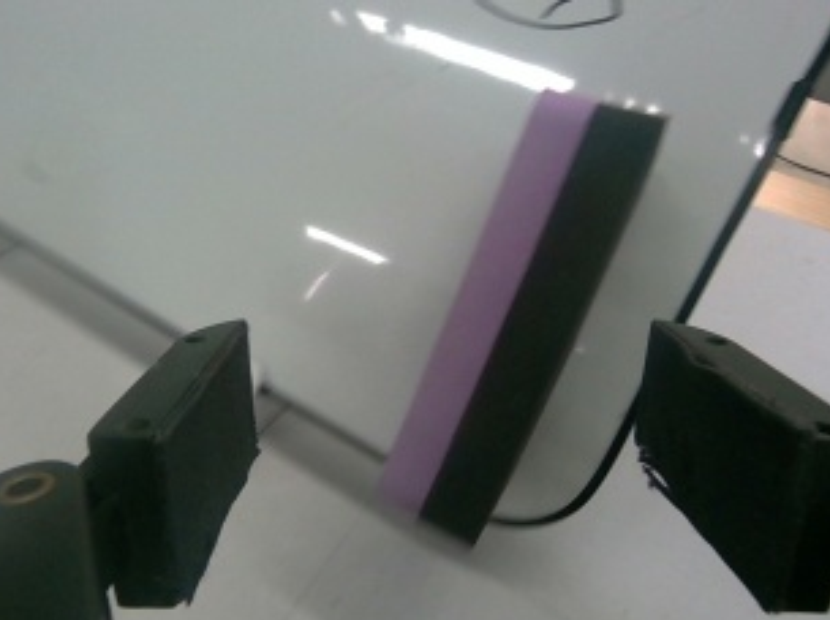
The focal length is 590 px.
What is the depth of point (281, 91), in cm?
20.9
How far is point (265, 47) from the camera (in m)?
0.210
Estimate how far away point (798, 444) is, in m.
0.067
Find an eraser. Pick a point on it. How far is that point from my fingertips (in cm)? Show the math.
Where the fingertips would meet: pixel (440, 360), depth ≈ 11.2 cm
Eraser: pixel (526, 308), depth ≈ 13.7 cm
Ahead = object depth − fingertip depth = 13.7 − 11.2 = 2.5 cm
Right of the fingertips ≈ 2.2 cm
Down from the fingertips ≈ -1.0 cm
Straight-line distance = √(ahead² + right² + down²) = √(2.5² + 2.2² + (-1.0)²) = 3.5 cm
